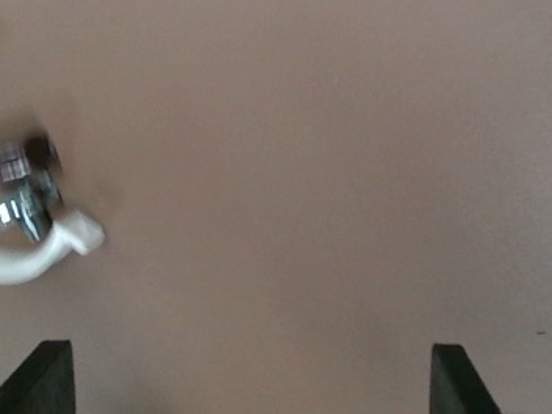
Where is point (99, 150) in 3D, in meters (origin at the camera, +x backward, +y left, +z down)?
(-0.419, 0.122, -0.040)

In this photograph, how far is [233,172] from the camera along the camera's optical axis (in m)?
0.397

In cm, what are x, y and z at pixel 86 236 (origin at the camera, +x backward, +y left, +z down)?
(-43.8, 13.4, 2.0)

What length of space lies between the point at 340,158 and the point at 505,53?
0.372 feet

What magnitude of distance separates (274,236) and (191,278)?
0.076 meters

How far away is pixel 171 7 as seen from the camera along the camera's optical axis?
359mm

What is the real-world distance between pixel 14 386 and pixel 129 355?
378 millimetres

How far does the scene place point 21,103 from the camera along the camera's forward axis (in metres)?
0.421

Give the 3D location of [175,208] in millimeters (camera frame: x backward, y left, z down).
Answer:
(-422, 69, 0)

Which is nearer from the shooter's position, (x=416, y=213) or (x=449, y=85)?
(x=449, y=85)

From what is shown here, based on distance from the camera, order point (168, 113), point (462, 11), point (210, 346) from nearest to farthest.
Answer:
1. point (462, 11)
2. point (168, 113)
3. point (210, 346)

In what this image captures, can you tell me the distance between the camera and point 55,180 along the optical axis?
442 mm

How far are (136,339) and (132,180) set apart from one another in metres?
0.137

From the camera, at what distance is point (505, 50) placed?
31.7cm

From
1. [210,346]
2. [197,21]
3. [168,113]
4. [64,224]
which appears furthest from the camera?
[210,346]

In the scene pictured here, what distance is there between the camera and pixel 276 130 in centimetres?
37.5

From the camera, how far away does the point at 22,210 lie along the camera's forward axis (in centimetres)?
44.4

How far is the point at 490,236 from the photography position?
0.367m

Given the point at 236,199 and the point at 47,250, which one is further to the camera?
the point at 47,250

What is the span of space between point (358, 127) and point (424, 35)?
0.066 metres

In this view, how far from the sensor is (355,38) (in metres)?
0.336

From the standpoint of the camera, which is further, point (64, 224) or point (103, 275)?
point (103, 275)
